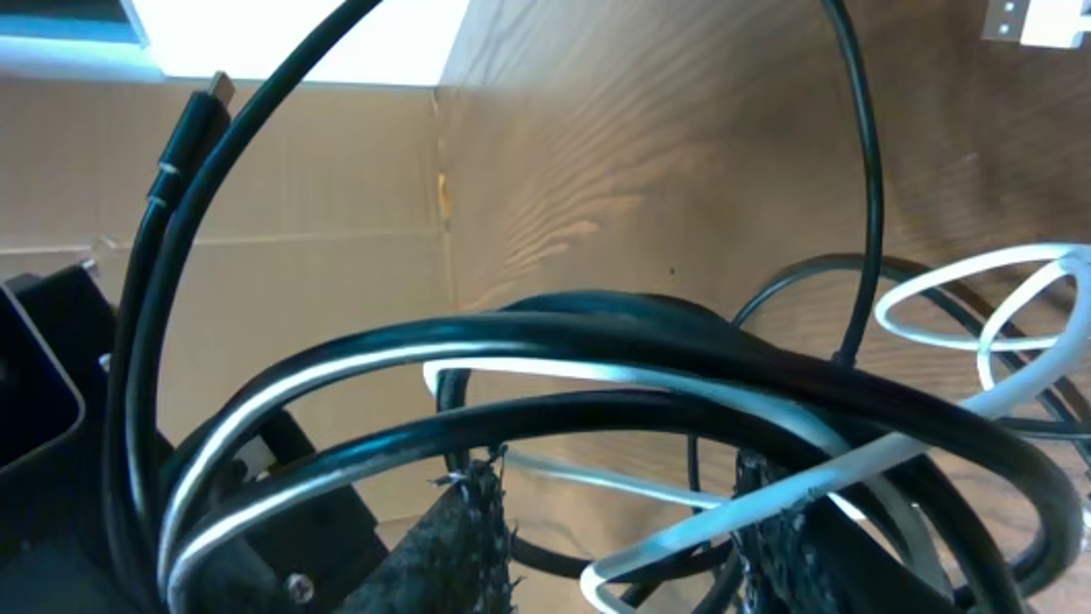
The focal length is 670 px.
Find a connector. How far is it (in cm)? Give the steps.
Location: (1038, 19)
Edges: (986, 21), (1083, 21)
Span in pixels = 1083 - 986 = 97 px
Actual span: about 2.6 cm
Depth = focal length * actual span / span in pixels = 670 * 2.6 / 97 = 18.0 cm
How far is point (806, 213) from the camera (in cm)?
28.0
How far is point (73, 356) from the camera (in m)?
0.149
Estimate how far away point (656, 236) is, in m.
0.400
